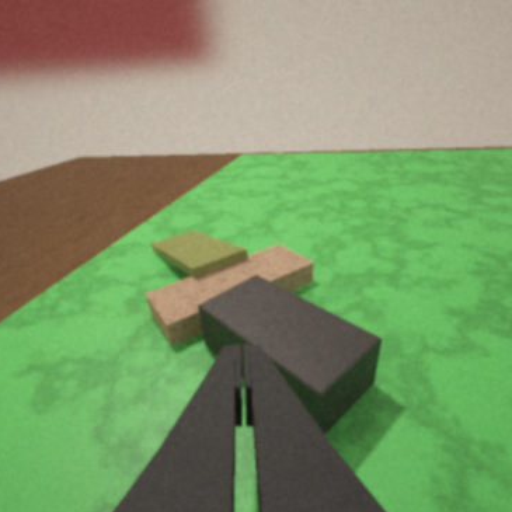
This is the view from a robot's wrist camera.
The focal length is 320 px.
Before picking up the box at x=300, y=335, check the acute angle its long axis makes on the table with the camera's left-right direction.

Around 47°

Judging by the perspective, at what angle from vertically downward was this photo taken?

Around 62°

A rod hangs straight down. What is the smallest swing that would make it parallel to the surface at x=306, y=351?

Around 90°

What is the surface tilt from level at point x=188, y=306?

Around 1°

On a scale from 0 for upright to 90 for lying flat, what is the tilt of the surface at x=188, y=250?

Around 80°

